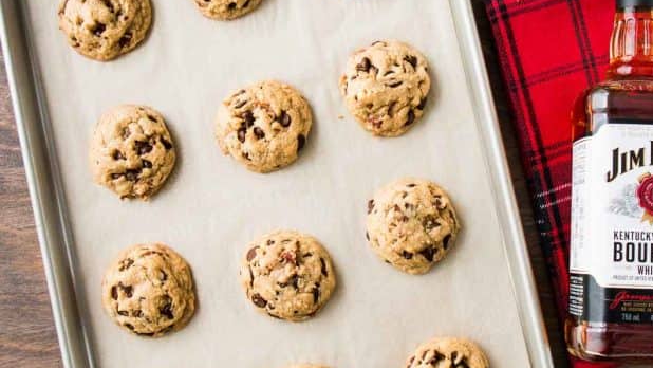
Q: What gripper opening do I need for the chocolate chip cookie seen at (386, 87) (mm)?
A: 60 millimetres
